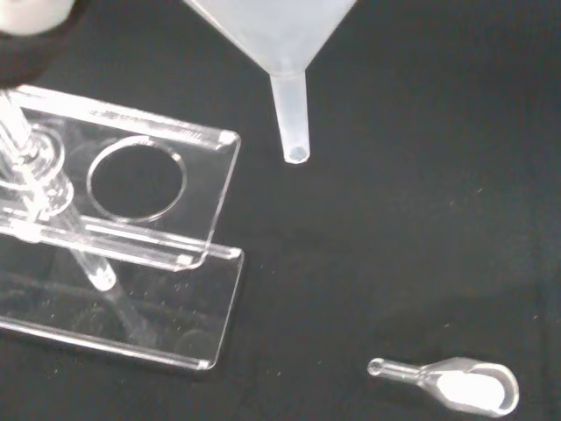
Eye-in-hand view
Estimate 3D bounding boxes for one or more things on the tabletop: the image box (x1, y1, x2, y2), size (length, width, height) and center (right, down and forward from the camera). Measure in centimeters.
small glass scoop: [367, 358, 519, 417], [10.7, 3.6, 1.7], [11.9, 12.3, 39.1] cm

